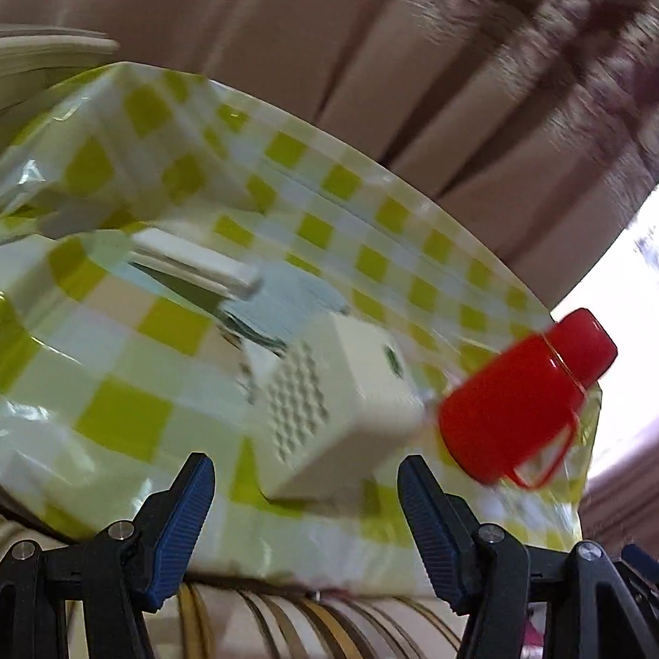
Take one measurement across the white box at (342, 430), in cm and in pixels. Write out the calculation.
Real size ≈ 9.6 cm
Opposite edges: (277, 364), (379, 467)
Size in pixels = sqrt((379 - 277)^2 + (467 - 364)^2) = 145 px
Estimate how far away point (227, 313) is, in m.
0.314
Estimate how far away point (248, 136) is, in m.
0.516
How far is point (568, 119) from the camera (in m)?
0.415
